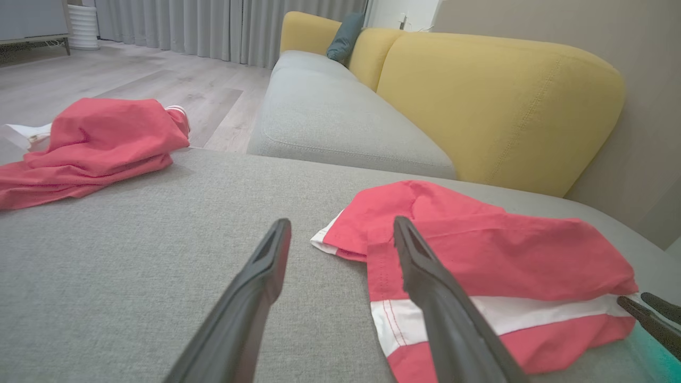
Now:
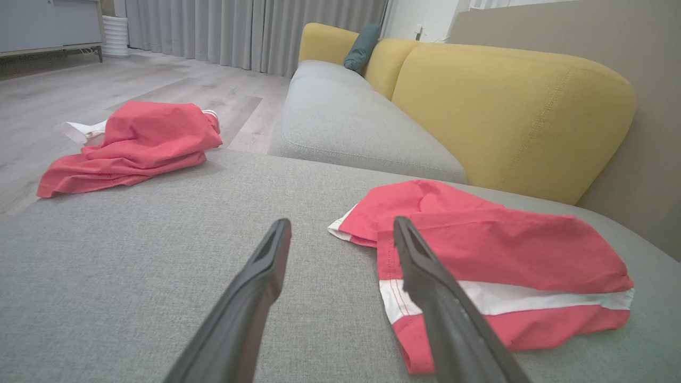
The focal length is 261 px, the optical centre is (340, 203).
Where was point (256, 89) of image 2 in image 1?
[236, 81]
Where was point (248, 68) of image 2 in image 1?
[227, 59]
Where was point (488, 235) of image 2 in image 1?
[490, 244]
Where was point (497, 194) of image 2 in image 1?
[489, 191]
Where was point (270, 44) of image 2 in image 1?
[250, 34]
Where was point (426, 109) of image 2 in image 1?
[412, 100]
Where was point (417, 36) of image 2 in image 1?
[401, 25]
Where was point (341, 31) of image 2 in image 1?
[323, 20]
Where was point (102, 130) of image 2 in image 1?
[48, 132]
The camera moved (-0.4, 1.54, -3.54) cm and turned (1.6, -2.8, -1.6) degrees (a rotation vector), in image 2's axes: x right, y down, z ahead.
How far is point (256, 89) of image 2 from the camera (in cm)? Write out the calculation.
In image 1: (236, 81)
Lens distortion: small
With the camera's turn undone = (236, 81) rotated by (-1.6, 2.8, 1.6) degrees = (255, 89)
Parallax in x = 255 − 256 = -1 px, too small to triangulate
Depth ≈ 252.0 cm
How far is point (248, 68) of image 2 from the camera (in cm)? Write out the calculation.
In image 1: (227, 59)
Lens distortion: small
With the camera's turn undone = (227, 59) rotated by (-1.6, 2.8, 1.6) degrees = (247, 68)
Parallax in x = 247 − 248 = -1 px, too small to triangulate
Depth ≈ 339.4 cm
